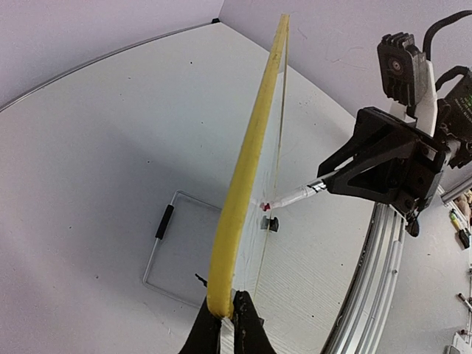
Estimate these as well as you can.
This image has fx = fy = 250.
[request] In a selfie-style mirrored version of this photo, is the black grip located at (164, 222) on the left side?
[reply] no
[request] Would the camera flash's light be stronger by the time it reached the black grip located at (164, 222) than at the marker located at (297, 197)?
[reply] no
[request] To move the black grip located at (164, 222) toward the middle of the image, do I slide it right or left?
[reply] right
